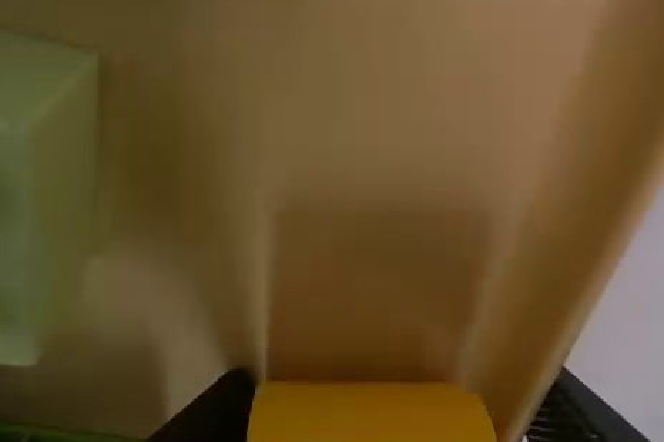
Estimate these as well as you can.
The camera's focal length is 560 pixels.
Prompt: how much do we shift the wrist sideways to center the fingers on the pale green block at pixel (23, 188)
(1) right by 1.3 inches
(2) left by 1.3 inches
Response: 2

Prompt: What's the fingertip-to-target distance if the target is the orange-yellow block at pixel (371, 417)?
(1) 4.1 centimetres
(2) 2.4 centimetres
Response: 2

